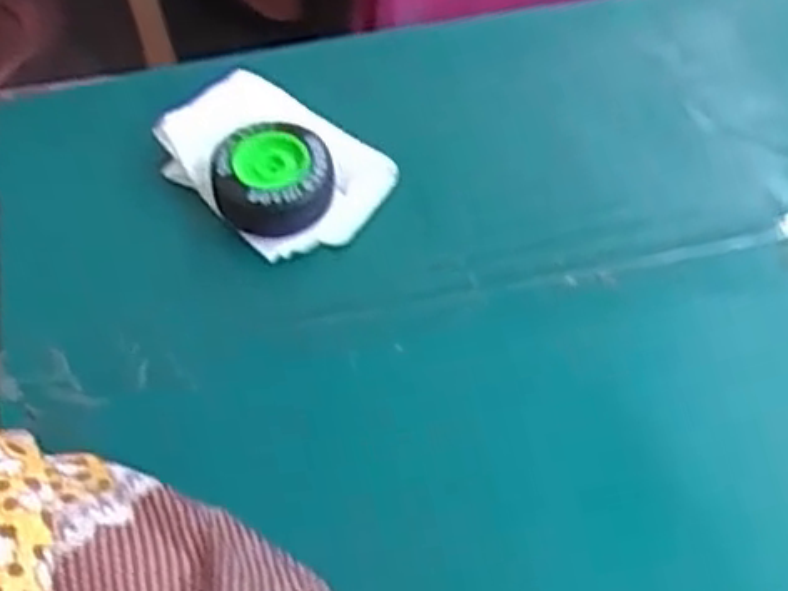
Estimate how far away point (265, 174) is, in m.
0.450
